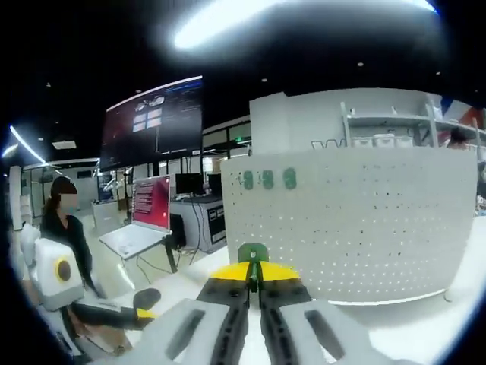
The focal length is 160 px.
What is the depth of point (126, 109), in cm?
53.8
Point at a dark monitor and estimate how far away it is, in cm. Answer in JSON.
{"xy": [187, 182], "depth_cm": 280.8}
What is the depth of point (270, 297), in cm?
6.4
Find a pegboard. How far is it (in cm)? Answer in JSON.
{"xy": [372, 224], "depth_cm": 24.6}
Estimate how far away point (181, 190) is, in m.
2.731
